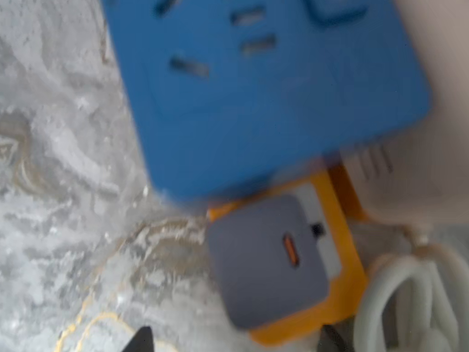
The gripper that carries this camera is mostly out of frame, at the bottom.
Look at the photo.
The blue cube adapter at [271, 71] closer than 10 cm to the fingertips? yes
